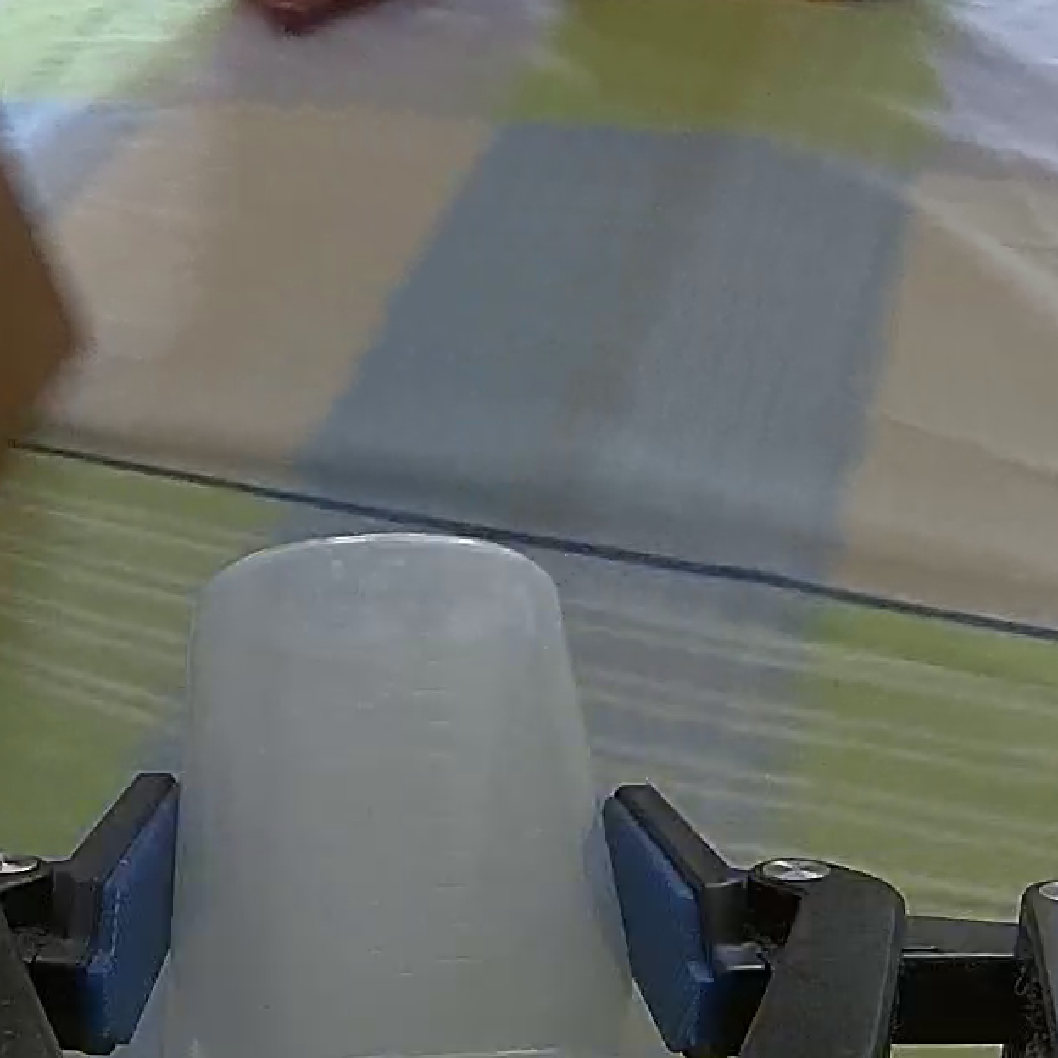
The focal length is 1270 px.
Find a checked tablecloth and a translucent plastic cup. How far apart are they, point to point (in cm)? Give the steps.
Checked tablecloth: at (997, 355), depth ≈ 32.6 cm
Translucent plastic cup: at (392, 831), depth ≈ 12.3 cm
Gap in the image plane ≈ 18.5 cm
Depth gap = 32.6 - 12.3 = 20.3 cm
Total distance = √(gap in the image plane² + depth gap²) = √(18.5² + 20.3²) = 27.5 cm
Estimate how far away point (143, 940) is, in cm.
11.1
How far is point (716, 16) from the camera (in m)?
0.45
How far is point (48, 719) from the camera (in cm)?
30.9
